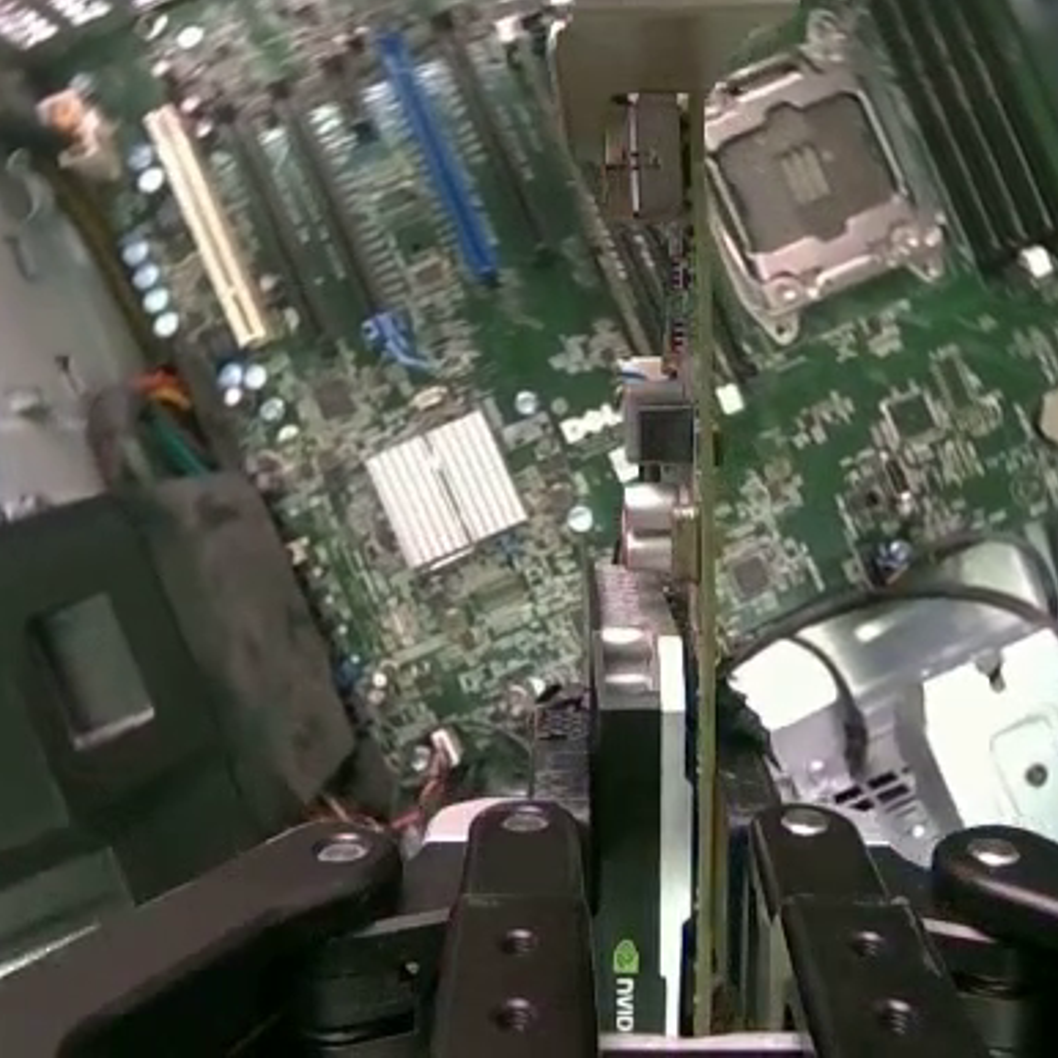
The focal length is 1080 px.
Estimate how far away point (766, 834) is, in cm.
10.5
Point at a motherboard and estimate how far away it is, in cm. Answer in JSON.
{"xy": [360, 220], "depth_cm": 37.8}
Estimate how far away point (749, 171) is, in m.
0.376
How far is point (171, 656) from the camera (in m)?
0.257
